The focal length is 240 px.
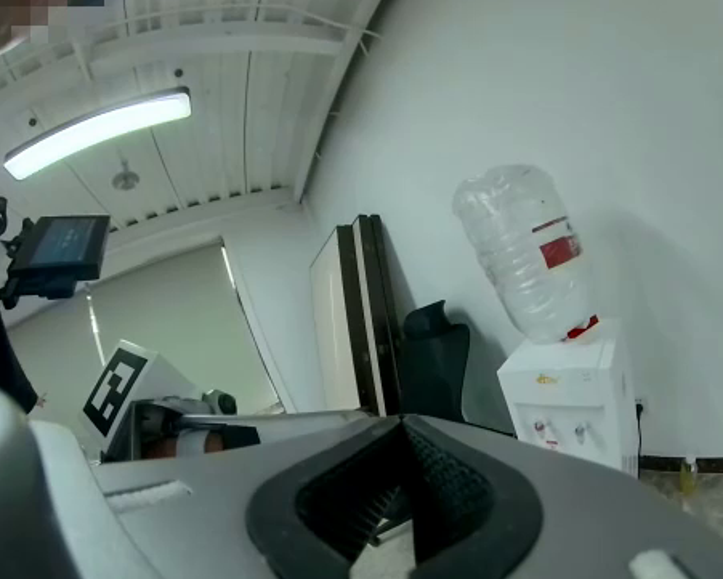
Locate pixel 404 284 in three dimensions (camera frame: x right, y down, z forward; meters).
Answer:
(0.284, -0.033, 1.586)

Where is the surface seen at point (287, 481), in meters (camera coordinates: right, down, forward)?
(-0.023, 0.054, 0.058)

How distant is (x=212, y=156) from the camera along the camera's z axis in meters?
1.903

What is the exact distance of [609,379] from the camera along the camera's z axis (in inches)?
11.99

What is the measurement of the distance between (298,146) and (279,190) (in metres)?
0.759

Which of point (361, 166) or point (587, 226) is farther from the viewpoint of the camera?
point (361, 166)

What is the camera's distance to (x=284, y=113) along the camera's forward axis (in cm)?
177.8

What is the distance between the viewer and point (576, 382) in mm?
368

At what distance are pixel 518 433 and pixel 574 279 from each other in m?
0.468

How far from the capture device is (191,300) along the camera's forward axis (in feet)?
7.838

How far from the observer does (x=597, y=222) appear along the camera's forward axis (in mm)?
551

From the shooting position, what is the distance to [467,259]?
1.112 metres

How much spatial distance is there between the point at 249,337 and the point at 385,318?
1.679 meters

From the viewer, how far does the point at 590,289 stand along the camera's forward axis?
398 mm

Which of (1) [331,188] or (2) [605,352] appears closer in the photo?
(2) [605,352]

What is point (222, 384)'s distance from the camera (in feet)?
7.543

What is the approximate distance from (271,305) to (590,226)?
2.591 m

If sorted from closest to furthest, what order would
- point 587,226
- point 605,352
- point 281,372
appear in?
1. point 605,352
2. point 587,226
3. point 281,372

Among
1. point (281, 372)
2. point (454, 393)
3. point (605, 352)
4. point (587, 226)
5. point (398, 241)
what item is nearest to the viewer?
point (605, 352)

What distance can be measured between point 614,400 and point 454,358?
0.766 meters

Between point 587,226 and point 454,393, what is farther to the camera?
point 454,393

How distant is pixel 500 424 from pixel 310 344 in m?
1.933

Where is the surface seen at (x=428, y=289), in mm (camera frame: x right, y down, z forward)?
(401, -2, 1409)
